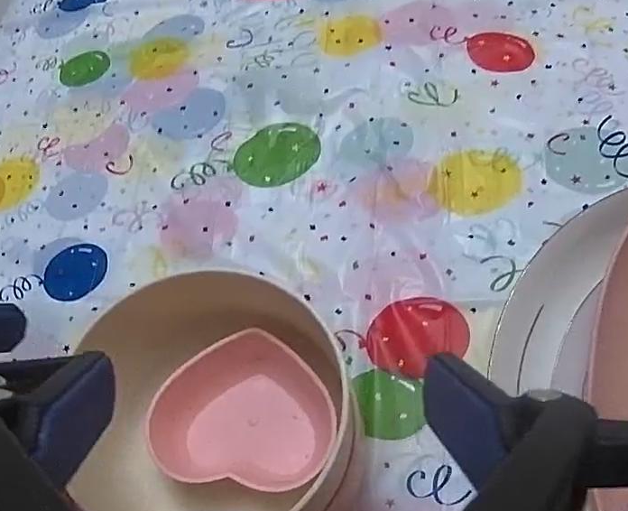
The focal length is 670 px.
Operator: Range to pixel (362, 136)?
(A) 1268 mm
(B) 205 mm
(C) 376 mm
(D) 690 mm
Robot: (C) 376 mm
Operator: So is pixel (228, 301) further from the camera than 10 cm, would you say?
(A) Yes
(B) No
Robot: (A) Yes
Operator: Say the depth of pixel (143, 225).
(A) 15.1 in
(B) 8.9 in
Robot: (A) 15.1 in
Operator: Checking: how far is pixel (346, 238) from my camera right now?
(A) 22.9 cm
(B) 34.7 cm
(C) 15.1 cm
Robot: (B) 34.7 cm
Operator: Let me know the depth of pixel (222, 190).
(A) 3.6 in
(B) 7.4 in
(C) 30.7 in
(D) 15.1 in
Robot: (D) 15.1 in
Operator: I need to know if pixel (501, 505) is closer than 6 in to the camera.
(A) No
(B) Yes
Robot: (B) Yes
